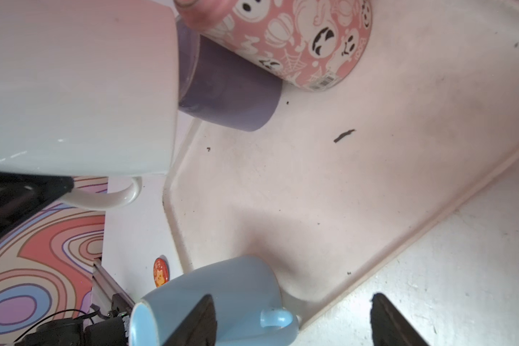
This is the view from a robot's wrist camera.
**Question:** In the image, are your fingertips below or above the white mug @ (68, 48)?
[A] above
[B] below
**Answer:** B

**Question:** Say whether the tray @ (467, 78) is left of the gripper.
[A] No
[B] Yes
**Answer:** A

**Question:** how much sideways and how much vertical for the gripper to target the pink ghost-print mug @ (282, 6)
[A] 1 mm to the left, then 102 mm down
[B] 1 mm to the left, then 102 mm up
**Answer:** B

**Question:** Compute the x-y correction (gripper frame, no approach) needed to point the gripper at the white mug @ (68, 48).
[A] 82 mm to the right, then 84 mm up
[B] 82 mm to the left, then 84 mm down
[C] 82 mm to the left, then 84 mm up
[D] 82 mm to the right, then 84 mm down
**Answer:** C

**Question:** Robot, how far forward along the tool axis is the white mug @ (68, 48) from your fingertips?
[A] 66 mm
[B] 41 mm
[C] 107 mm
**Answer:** B

